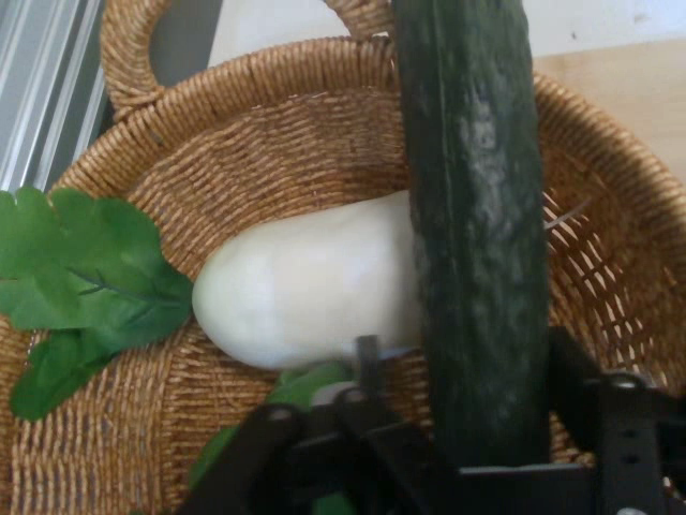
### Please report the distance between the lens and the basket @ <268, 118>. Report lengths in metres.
Roughly 0.254 metres

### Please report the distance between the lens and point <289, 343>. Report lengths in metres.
Roughly 0.228 metres

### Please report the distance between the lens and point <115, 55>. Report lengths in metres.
Roughly 0.220 metres

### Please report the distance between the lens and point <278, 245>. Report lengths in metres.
Roughly 0.227 metres

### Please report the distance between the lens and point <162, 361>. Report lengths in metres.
Roughly 0.280 metres

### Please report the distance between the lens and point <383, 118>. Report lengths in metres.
Roughly 0.249 metres

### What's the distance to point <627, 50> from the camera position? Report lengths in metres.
Roughly 0.277 metres

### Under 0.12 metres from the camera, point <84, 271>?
No

